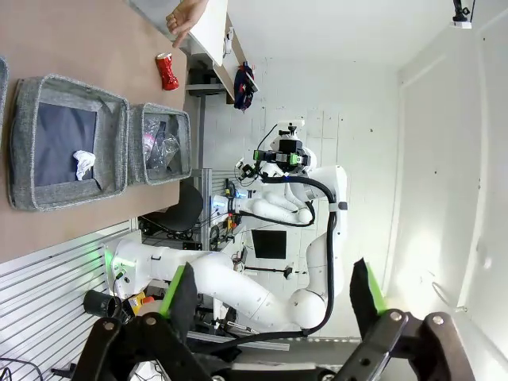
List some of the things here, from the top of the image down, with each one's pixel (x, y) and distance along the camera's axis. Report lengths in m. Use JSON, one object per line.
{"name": "crushed red soda can", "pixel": [163, 61], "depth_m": 0.817}
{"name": "dark blue backpack", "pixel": [244, 91], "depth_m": 2.715}
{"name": "gray fabric storage bin", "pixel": [178, 121], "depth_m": 0.917}
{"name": "clear plastic bag", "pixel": [151, 128], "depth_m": 0.767}
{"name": "clear plastic bag", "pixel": [163, 153], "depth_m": 0.858}
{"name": "crumpled white paper", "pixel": [86, 159], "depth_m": 0.527}
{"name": "gray fabric storage bin", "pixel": [109, 179], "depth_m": 0.614}
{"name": "black office chair", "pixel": [182, 217], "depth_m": 1.634}
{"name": "black monitor", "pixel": [267, 244], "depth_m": 3.073}
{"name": "black cylindrical container", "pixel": [97, 303], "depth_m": 0.728}

